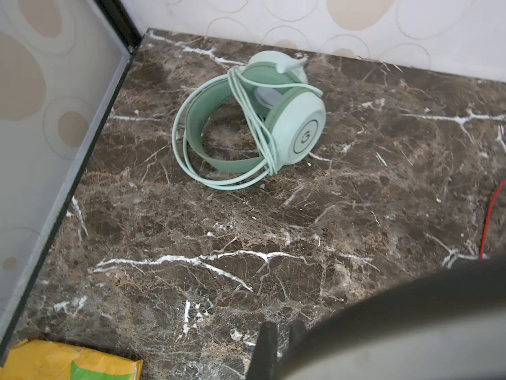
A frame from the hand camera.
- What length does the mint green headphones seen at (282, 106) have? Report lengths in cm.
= 24.1
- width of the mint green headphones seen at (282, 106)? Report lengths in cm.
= 17.1
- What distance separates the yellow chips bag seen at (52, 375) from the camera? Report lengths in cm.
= 28.1
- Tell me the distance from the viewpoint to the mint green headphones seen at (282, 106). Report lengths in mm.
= 289
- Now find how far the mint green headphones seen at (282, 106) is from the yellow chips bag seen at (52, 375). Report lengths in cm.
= 42.1
